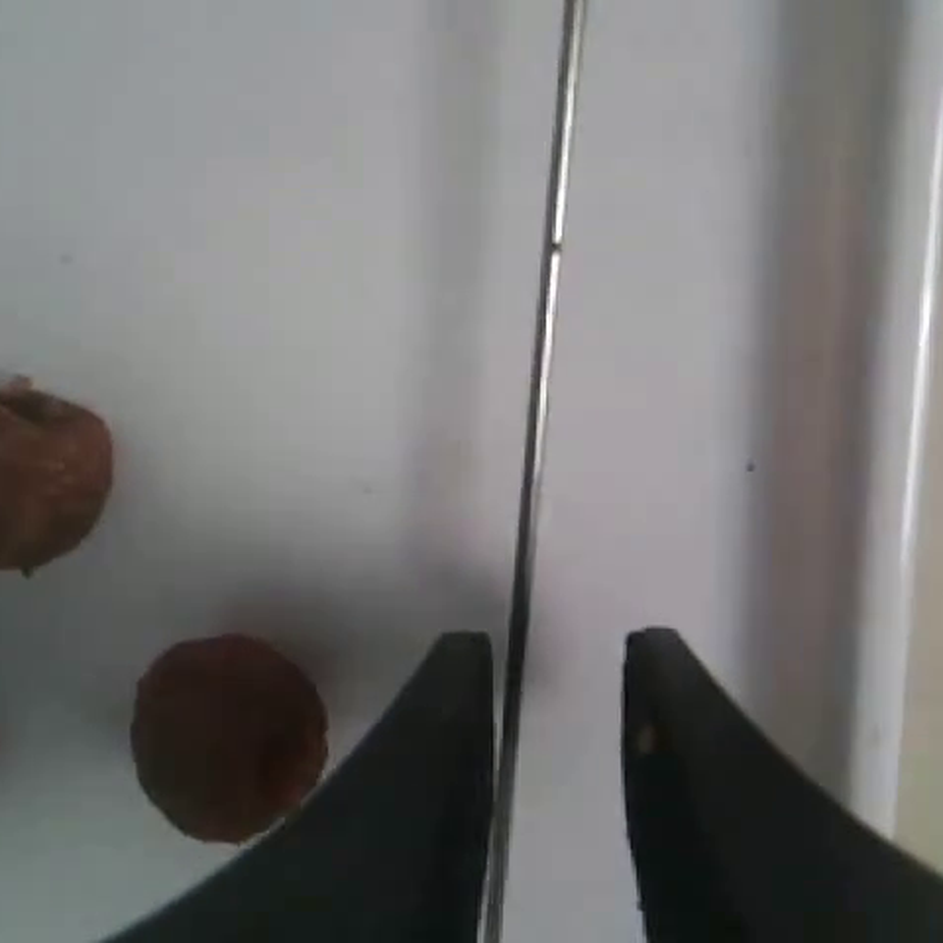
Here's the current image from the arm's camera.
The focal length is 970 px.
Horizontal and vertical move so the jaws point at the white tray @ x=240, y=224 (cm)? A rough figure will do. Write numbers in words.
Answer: Four centimetres to the left, then five centimetres up
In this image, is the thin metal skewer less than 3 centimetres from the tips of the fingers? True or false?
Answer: False
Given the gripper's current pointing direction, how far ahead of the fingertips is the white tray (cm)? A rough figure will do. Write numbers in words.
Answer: Three centimetres
